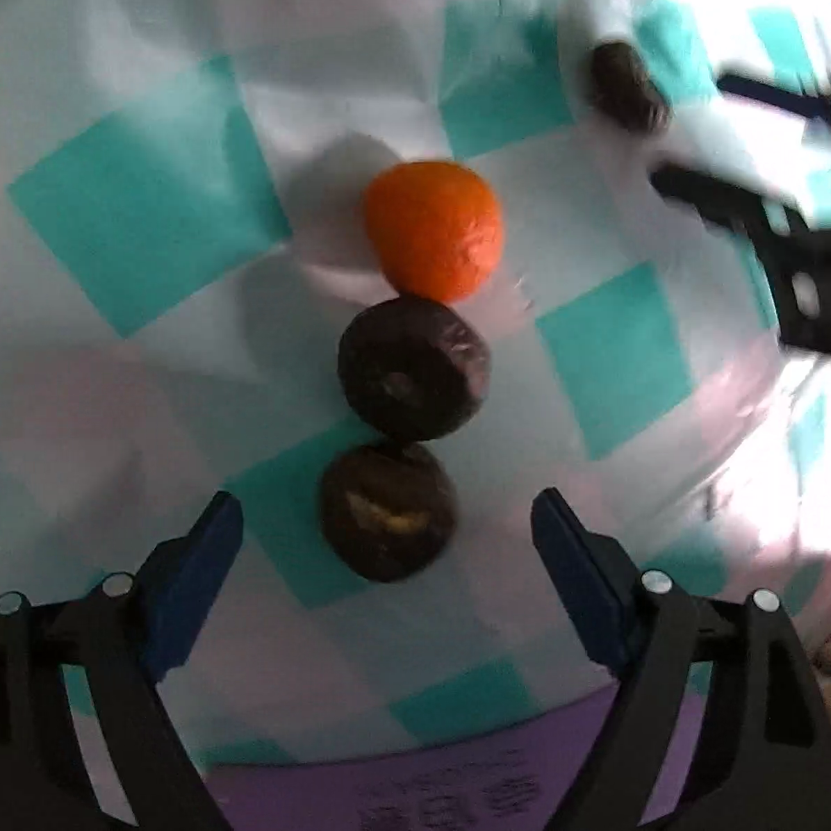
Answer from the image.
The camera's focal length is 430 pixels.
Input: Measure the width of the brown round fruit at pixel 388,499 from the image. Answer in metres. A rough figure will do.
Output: I'd estimate 0.04 m.
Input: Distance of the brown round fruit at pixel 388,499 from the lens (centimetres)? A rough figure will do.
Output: Depth: 12 cm.
